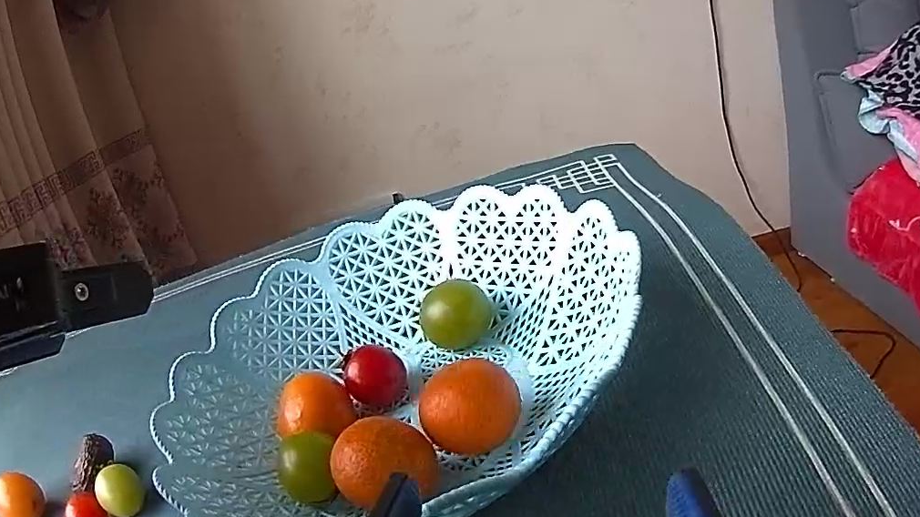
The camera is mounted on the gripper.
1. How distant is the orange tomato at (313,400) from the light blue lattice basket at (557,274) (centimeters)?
12.4
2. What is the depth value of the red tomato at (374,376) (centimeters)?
23.8
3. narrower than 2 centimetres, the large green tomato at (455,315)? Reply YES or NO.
NO.
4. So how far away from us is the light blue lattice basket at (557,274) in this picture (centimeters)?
26.1
